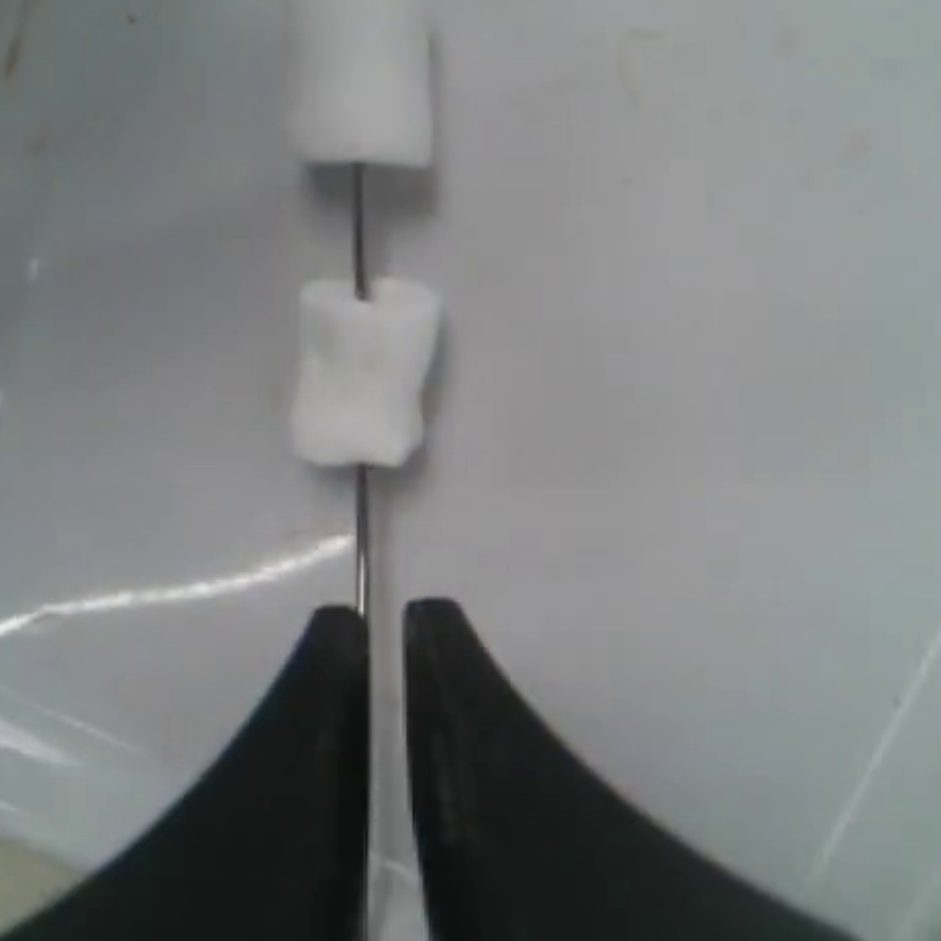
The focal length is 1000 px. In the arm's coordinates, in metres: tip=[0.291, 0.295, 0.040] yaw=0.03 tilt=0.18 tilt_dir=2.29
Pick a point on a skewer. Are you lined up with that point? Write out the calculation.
Skewer: at (362, 543)
Where the gripper would land: (415, 546)
Offset right in the picture: about -0.009 m
Offset up in the picture: about 0.000 m
Picture right, in the arm's axes = (cos(yaw), sin(yaw)) = (cos(0.03), sin(0.03)) = (1.000, 0.030)
Picture up, in the arm's axes = (-sin(yaw), cos(yaw)) = (-0.030, 1.000)
Move = offset right * picture right + offset up * picture up = -0.009 * (1.000, 0.030) + 0.000 * (-0.030, 1.000) = (-0.009, 0.000) m
Target = tip + move = (0.291, 0.295) + (-0.009, 0.000) = (0.282, 0.295) m
Length of the move = sqrt((-0.009)^2 + 0.000^2) = 0.009 m
Lined up (within 0.02 m)? 0.009 < 0.02, so yes
